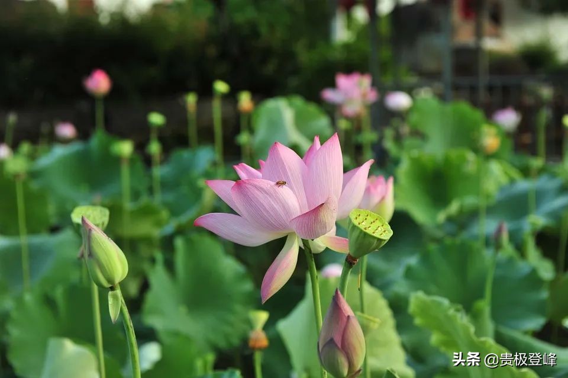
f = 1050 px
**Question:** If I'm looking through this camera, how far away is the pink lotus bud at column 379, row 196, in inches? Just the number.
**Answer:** 66.2

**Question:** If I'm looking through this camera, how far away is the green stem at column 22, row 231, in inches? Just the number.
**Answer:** 106.8

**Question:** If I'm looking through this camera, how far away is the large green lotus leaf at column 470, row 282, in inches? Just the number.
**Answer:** 94.9

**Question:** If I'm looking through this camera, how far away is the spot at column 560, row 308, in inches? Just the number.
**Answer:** 102.9

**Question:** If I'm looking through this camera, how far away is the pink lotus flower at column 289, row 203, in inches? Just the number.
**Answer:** 51.4

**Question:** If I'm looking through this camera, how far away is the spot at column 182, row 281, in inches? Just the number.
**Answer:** 106.8

